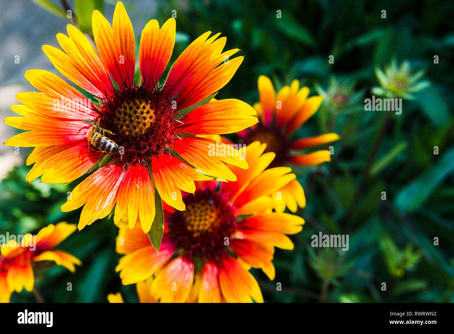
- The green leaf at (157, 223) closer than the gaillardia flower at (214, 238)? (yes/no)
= yes
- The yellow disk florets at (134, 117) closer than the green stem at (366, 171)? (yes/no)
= yes
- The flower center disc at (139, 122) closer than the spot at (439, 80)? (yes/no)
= yes
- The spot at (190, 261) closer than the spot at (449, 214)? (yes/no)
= yes
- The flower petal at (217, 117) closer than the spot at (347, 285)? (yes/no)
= yes
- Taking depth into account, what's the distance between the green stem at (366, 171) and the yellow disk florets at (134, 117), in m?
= 0.136
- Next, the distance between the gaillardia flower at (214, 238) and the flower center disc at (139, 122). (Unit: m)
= 0.048
